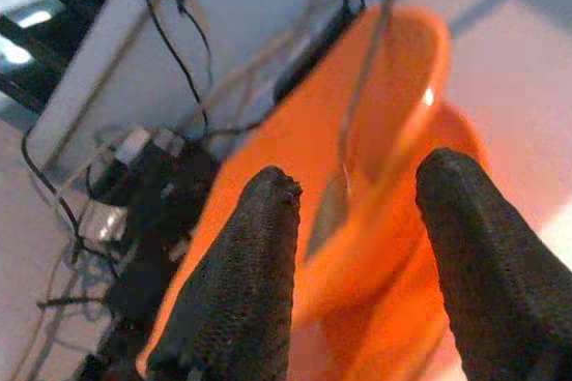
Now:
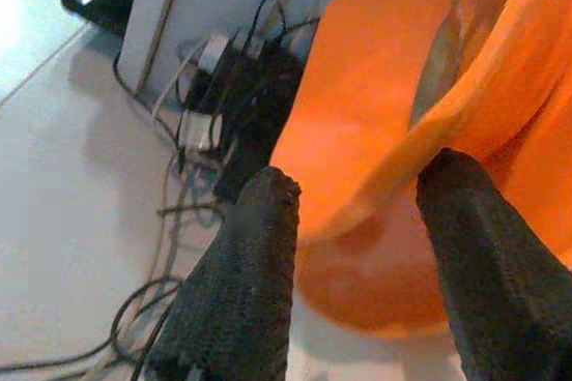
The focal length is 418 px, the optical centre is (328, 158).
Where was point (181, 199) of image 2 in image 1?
[69, 288]
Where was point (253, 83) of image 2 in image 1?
[167, 179]
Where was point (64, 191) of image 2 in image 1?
out of view
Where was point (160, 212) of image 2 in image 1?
[40, 303]
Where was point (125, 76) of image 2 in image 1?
[34, 151]
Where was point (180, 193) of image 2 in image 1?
[69, 281]
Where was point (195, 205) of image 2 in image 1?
[84, 296]
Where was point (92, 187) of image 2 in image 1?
out of view
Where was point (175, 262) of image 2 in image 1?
[47, 361]
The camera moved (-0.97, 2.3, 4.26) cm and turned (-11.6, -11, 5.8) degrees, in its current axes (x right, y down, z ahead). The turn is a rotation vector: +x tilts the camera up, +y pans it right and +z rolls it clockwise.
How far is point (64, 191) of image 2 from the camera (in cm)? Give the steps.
Same point in image 1: out of view, so can't triangulate
Depth by eye ≈ 52.0 cm
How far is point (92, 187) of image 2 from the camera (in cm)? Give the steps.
Same point in image 1: out of view, so can't triangulate
Depth by eye ≈ 53.7 cm
